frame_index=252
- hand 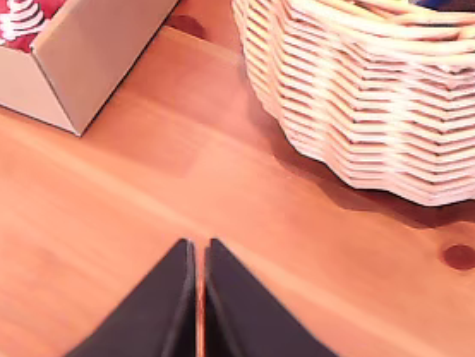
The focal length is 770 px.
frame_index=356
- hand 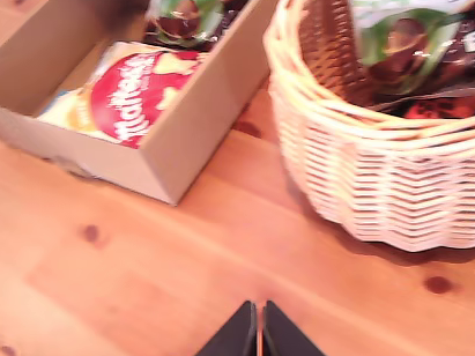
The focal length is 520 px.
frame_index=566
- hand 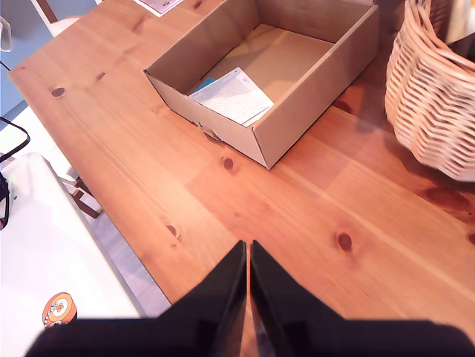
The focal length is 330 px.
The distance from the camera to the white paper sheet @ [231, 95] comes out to 450 millimeters.
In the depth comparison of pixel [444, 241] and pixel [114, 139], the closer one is pixel [444, 241].
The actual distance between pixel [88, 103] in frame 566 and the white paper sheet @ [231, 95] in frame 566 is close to 258 millimeters.
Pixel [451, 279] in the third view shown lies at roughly 259 millimeters from the camera.
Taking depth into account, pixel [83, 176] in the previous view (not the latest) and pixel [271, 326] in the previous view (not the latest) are 344 millimeters apart.
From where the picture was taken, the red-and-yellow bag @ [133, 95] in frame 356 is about 421 millimeters away.
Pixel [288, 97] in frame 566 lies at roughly 318 millimeters from the camera.
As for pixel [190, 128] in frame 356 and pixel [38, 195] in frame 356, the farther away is pixel [38, 195] in frame 356.
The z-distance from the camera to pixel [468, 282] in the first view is 323 millimeters.
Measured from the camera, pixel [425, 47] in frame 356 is 289 millimeters away.
